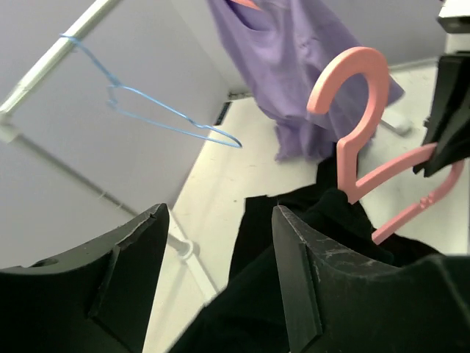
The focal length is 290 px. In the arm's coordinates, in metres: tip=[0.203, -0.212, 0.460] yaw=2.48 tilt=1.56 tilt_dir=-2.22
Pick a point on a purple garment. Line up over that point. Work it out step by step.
Purple garment: at (281, 45)
Where the gripper would land: (373, 344)
Offset right in the image: about 0.022 m, after correcting for the viewing angle (in raw pixels, the point is left of the landing spot)
Offset up in the image: about 0.382 m
Image right, in the arm's axes = (cos(yaw), sin(yaw)) = (cos(2.48), sin(2.48)) = (-0.789, 0.614)
Image up, in the arm's axes = (-sin(yaw), cos(yaw)) = (-0.614, -0.789)
Move = offset right * image right + offset up * image up = 0.022 * (-0.789, 0.614) + 0.382 * (-0.614, -0.789) = (-0.252, -0.288) m
Goal = tip + move = (0.203, -0.212) + (-0.252, -0.288) = (-0.049, -0.500) m
Distance to move = sqrt((-0.252)^2 + (-0.288)^2) = 0.383 m
Already lined up (within 0.02 m)? 0.383 >= 0.02, so no
